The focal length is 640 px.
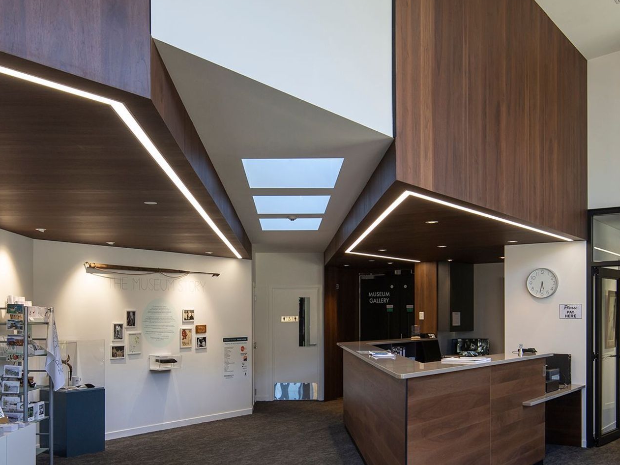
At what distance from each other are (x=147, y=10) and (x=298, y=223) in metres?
5.84

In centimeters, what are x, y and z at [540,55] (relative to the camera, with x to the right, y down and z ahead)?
(253, -194, 734)

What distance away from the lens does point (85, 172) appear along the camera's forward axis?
4.38m

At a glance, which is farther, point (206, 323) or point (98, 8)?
point (206, 323)

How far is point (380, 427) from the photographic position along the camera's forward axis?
5.87 meters

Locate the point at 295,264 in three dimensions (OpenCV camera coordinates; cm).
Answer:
(-32, 66, 1259)

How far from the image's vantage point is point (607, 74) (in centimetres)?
862

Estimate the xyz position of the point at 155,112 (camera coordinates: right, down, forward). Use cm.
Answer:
(-76, -58, 311)

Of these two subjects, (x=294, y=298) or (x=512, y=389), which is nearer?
(x=512, y=389)

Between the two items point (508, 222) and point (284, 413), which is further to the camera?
point (284, 413)

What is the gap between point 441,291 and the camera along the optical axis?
12.1m

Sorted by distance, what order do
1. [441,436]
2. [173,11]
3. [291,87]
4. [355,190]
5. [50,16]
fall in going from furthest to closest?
[355,190] > [441,436] > [291,87] > [173,11] > [50,16]

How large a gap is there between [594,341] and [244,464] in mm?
4789

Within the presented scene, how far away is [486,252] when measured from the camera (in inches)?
426

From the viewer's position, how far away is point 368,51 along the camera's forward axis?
4.37 m

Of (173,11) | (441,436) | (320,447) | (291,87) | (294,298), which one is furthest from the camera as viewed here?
(294,298)

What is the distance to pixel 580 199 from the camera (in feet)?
27.9

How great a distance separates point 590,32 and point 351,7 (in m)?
5.00

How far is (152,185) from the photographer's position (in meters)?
4.87

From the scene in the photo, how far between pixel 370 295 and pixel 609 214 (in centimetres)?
532

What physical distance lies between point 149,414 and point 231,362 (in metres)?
1.84

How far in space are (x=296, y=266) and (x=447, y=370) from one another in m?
7.40

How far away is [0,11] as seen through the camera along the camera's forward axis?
2.39 metres
